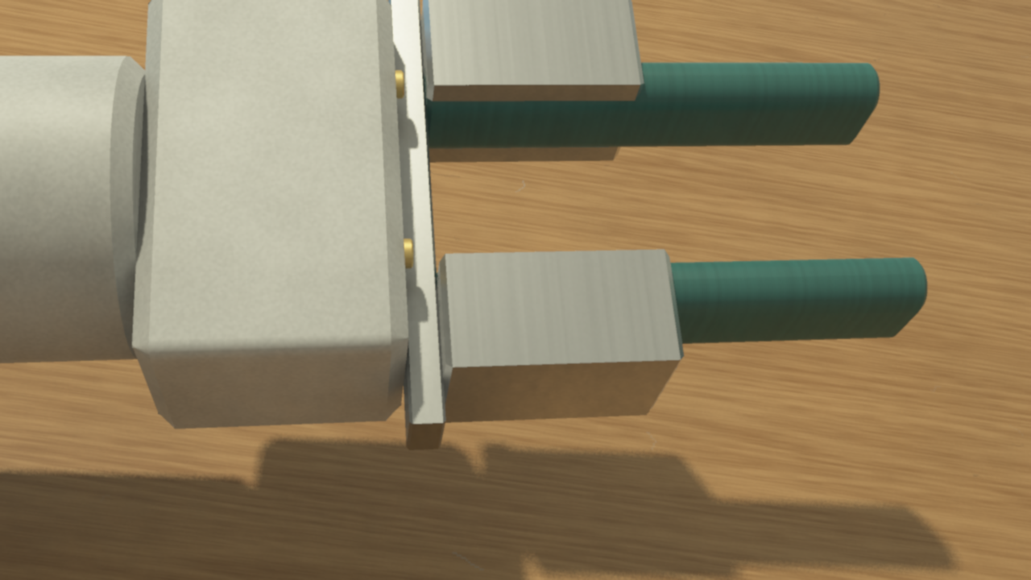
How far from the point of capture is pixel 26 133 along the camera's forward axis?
203 millimetres

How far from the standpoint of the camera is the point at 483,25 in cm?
23.8

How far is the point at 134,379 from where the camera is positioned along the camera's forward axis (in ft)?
1.002

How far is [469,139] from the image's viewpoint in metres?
0.247

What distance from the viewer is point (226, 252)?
0.207 meters

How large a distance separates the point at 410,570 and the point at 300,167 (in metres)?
0.101

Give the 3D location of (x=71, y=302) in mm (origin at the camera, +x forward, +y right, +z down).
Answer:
(207, -72, 2)

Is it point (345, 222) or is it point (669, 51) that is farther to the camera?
point (669, 51)

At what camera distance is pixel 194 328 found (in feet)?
0.660

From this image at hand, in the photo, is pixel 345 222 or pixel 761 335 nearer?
pixel 345 222

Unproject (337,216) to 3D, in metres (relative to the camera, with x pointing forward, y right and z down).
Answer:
(0.212, -0.030, -0.012)

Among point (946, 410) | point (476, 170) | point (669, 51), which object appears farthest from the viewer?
point (669, 51)

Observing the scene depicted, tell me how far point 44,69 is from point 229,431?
11.0cm

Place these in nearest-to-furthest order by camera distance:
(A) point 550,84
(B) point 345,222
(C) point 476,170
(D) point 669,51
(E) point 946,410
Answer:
(B) point 345,222 → (A) point 550,84 → (E) point 946,410 → (C) point 476,170 → (D) point 669,51

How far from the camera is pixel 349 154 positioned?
0.218 metres

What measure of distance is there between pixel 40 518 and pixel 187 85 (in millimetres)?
106

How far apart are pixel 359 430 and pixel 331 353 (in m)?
0.103

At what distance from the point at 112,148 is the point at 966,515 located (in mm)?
221

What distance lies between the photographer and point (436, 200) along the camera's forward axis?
38.4cm

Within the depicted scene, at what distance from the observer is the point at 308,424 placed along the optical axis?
0.994 feet

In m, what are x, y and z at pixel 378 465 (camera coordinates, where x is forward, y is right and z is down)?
(0.297, -0.032, 0.040)

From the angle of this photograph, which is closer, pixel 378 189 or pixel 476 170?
pixel 378 189

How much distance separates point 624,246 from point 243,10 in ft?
0.580
